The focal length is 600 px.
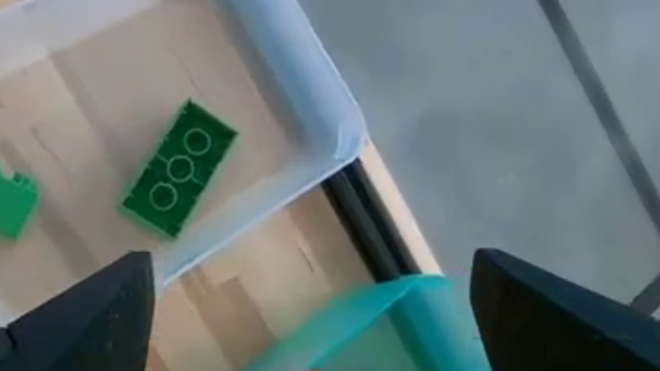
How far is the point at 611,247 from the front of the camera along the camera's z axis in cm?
172.7

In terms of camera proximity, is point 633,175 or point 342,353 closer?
point 342,353

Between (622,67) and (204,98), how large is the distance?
5.932 feet

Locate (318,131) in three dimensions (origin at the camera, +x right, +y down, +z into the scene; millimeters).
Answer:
(-7, -29, 319)

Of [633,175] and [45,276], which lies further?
[633,175]

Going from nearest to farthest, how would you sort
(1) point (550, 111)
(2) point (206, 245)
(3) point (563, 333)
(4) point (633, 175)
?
(3) point (563, 333) < (2) point (206, 245) < (1) point (550, 111) < (4) point (633, 175)

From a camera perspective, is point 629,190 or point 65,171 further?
point 629,190

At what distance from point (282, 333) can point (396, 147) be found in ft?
3.656

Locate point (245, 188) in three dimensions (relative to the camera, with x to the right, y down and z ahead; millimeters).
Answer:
(-47, 1, 322)

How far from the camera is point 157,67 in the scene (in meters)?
0.305

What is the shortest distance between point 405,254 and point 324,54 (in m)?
0.129

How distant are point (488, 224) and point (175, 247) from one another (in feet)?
4.292

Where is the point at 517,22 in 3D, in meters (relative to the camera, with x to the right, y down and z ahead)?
(0.498, -0.439, 1.656)

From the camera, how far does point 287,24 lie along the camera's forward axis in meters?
0.289

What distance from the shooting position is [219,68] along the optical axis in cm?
32.1

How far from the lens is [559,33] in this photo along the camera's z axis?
5.678 feet

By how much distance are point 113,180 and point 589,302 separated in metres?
0.249

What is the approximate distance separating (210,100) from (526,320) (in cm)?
25.3

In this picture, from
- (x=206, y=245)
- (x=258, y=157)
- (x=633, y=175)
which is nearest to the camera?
(x=206, y=245)

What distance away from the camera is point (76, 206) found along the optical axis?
0.280 metres

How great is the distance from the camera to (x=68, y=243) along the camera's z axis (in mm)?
277

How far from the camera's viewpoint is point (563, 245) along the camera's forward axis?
1.639 metres

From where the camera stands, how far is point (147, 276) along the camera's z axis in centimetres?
9.8
